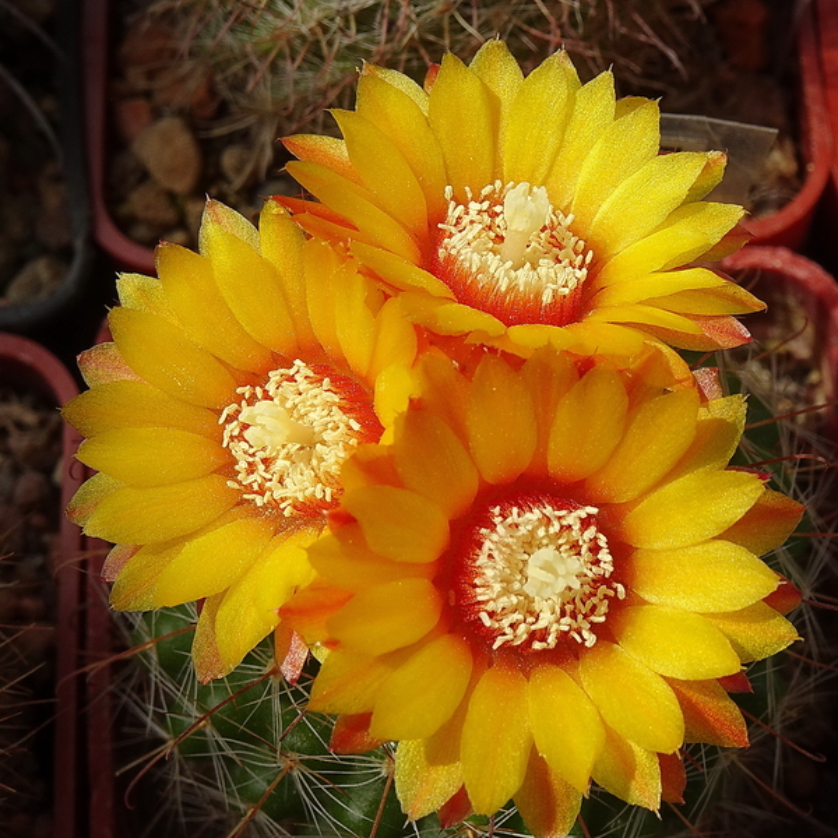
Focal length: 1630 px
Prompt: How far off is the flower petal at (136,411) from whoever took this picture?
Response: 123 millimetres

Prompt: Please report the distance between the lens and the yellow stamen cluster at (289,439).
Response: 123 millimetres

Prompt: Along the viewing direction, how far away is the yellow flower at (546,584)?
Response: 119 millimetres

